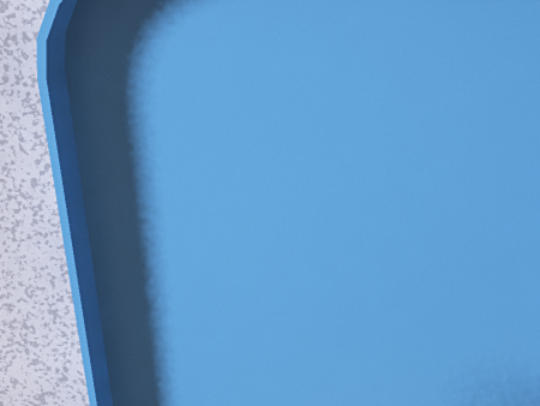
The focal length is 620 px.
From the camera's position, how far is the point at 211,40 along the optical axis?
18.6 cm

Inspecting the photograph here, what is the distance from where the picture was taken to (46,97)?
0.583 feet

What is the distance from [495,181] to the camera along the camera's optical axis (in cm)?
20.1

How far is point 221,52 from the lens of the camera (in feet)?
0.615

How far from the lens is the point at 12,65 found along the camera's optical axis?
0.193 m

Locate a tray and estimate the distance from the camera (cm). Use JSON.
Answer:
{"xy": [360, 210], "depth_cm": 20.5}

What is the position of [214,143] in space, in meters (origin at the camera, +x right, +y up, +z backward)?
(-0.017, 0.019, -0.198)

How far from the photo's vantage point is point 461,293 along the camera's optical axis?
0.710ft

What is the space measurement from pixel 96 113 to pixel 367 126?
8.4 centimetres

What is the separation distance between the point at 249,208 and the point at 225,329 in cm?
4.8

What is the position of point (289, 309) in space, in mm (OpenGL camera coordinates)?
(7, -38, -220)

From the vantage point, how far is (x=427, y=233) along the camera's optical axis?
20.8cm

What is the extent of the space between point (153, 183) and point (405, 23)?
0.093 metres

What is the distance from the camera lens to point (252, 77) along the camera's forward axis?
0.623 ft
